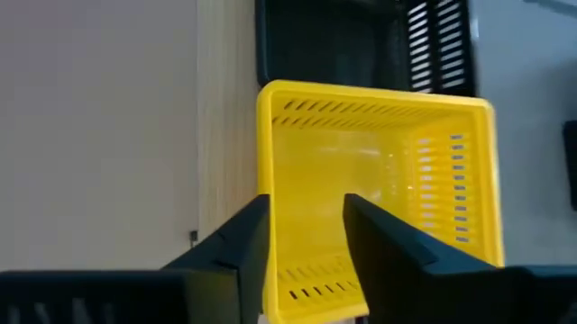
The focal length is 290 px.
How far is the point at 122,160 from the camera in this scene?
30.9cm

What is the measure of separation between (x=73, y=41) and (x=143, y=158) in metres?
0.14

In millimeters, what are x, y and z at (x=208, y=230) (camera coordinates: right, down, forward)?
(-52, 44, 190)

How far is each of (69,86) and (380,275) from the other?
34.7cm

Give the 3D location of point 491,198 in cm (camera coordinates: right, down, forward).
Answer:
(12.9, 2.2, 18.5)

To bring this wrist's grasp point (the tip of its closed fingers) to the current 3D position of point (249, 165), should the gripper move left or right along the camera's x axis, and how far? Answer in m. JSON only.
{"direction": "left", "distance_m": 0.037}

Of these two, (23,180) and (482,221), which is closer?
(482,221)

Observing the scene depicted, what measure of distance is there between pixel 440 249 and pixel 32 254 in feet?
1.16

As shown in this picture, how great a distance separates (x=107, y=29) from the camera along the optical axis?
0.31 m

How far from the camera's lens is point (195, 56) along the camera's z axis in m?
0.34

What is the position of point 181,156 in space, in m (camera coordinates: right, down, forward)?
(-0.120, -0.008, 0.330)

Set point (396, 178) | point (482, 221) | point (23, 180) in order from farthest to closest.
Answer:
1. point (23, 180)
2. point (396, 178)
3. point (482, 221)

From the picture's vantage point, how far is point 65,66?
11.65 inches

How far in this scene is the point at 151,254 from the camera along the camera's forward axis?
31.3cm

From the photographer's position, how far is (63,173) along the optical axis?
0.29m

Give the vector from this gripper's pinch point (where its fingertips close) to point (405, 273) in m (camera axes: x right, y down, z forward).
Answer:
(0.016, 0.007, -0.043)

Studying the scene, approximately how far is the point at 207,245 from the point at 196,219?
281mm

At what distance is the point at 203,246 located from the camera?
67 millimetres

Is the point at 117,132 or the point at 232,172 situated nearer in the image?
the point at 232,172

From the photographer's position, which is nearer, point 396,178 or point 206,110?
point 206,110

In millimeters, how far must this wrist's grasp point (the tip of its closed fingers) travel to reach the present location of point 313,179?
95

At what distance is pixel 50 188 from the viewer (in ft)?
0.94

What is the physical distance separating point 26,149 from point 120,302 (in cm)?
34.0

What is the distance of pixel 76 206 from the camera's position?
29.2 cm

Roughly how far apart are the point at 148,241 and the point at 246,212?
274 millimetres

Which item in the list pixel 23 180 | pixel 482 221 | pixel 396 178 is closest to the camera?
pixel 482 221

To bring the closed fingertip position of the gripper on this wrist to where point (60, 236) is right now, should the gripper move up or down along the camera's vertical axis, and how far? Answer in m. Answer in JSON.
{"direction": "down", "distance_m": 0.053}
